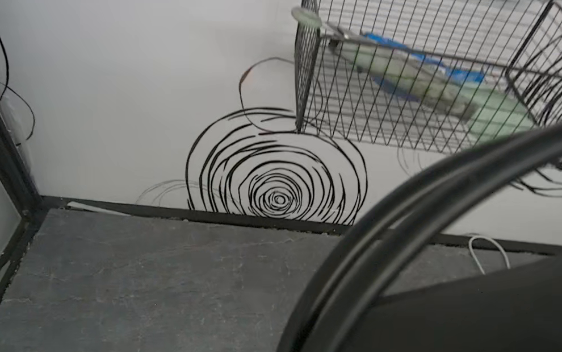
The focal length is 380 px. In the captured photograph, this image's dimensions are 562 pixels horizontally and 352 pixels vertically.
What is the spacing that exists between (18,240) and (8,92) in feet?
0.740

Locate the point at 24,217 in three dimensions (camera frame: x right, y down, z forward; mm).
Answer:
(-445, 69, 647)

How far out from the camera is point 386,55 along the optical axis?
29.9 cm

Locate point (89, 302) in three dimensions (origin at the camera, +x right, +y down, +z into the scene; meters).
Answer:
(-0.272, 0.170, 0.526)

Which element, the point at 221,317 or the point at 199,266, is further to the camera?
the point at 199,266

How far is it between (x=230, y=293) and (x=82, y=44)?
0.379 m

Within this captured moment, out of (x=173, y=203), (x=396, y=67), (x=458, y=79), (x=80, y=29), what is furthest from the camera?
(x=173, y=203)

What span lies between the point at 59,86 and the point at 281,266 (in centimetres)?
41.2

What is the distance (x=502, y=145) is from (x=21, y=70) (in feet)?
2.063

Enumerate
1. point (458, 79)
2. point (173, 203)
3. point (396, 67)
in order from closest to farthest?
point (396, 67)
point (458, 79)
point (173, 203)

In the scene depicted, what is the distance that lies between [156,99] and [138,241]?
8.38 inches

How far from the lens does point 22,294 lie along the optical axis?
0.522 metres

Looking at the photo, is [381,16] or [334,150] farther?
[334,150]

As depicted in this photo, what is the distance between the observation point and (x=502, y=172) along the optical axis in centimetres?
6.5

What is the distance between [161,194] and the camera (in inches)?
26.54

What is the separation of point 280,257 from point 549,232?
1.684ft

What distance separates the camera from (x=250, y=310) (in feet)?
1.802

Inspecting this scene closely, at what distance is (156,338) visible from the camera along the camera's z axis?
503mm

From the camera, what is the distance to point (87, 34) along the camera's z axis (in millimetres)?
501

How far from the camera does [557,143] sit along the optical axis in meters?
0.065

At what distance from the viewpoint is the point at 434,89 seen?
1.047 feet

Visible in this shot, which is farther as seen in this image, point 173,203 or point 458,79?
point 173,203

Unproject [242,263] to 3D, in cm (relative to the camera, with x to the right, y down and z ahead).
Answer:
(-6.2, 13.2, 60.2)
